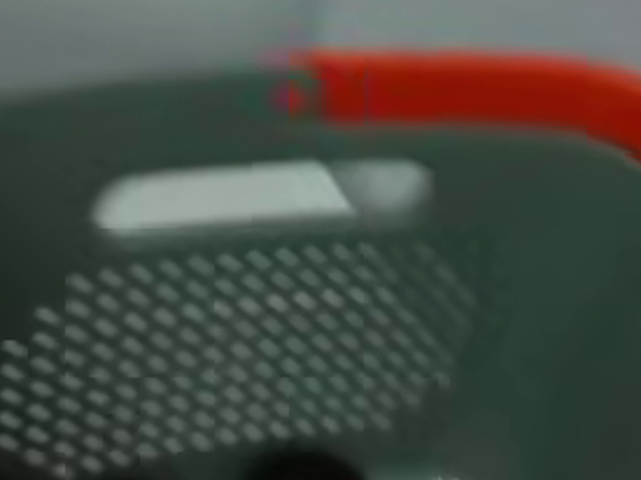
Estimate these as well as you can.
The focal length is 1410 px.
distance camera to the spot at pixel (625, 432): 52 cm
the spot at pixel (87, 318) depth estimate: 49 cm
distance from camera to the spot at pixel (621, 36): 60 cm
